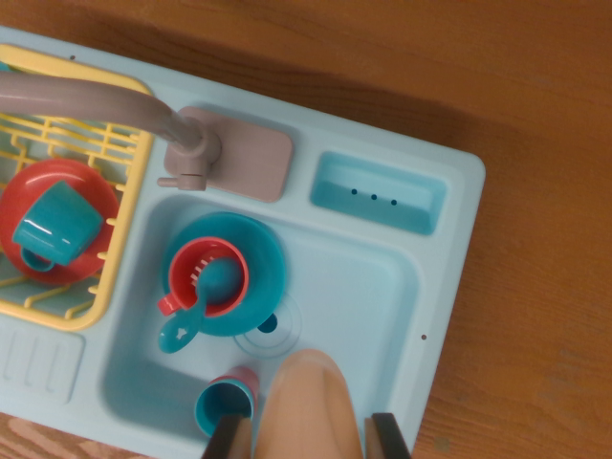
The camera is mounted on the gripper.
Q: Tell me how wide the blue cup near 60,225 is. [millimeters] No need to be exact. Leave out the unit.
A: 46
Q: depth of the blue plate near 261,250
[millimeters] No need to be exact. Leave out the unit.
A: 465
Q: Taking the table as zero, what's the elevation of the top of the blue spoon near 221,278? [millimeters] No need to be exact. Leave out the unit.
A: 128
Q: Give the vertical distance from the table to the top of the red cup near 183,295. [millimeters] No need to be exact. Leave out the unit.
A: 85
